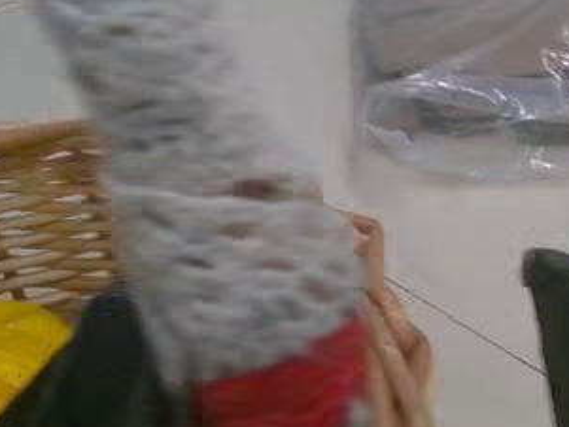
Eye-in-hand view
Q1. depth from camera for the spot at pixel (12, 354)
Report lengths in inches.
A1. Approximately 7.1 in

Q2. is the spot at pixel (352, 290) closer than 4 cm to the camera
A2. No

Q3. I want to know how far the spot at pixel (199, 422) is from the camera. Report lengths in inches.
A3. Approximately 2.8 in

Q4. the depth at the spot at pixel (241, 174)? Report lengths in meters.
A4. Approximately 0.066 m

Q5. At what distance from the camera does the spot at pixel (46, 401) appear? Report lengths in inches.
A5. Approximately 2.7 in

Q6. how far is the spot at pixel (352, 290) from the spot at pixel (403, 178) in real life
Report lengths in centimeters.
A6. Approximately 32.9 cm

